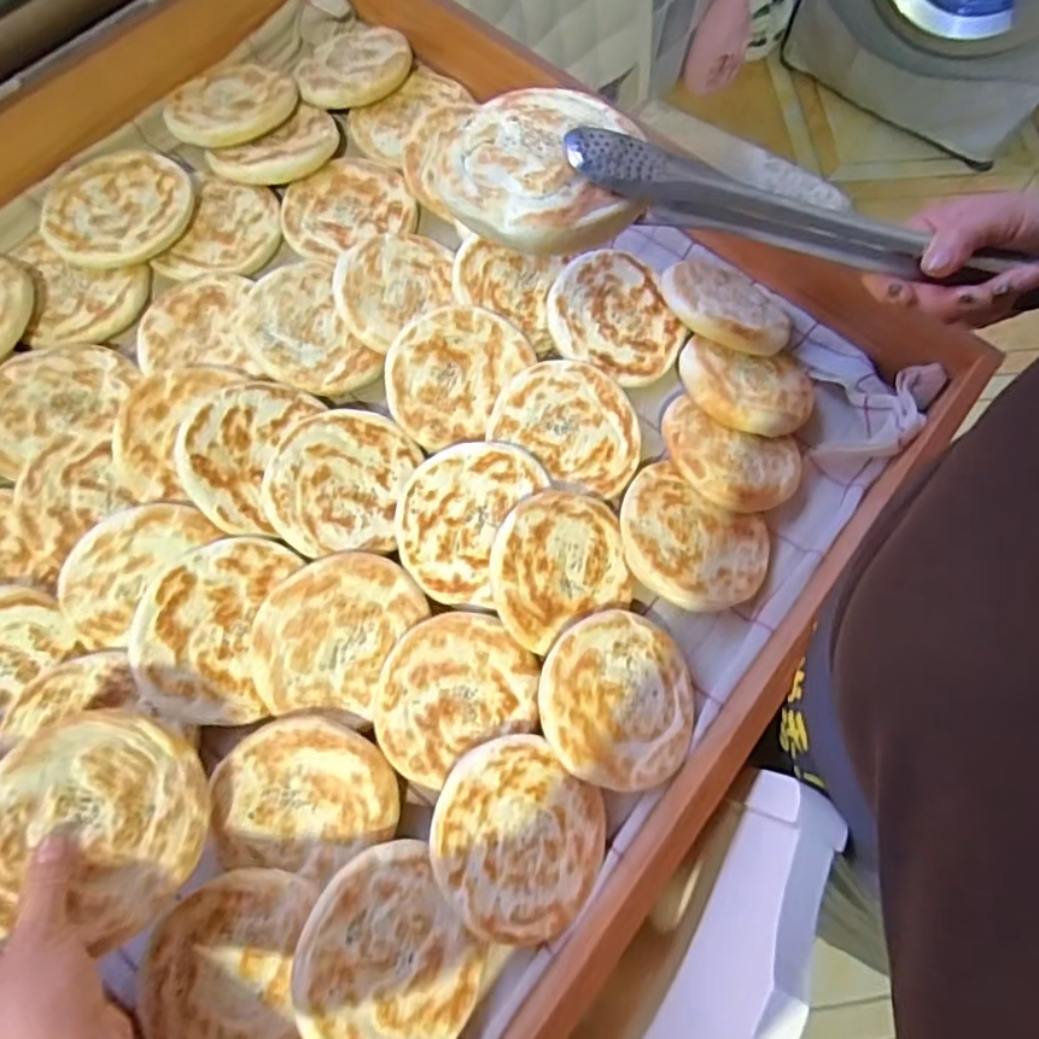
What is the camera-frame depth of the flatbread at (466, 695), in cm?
51.2
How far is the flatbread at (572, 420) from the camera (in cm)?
60.7
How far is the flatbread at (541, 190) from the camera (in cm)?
41.1
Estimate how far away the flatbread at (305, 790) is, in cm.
48.3
